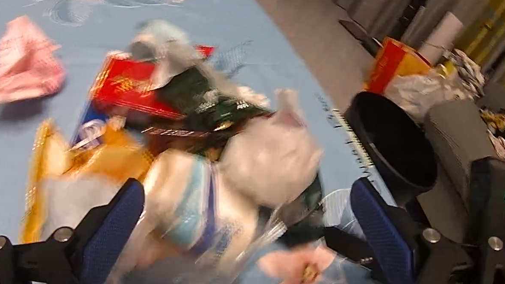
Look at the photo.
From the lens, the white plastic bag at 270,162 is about 18.4 centimetres away.
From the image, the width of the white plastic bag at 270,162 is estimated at 7.2 centimetres.
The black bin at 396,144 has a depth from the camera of 50.5 centimetres.
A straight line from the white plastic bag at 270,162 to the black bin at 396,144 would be 44.9 centimetres long.
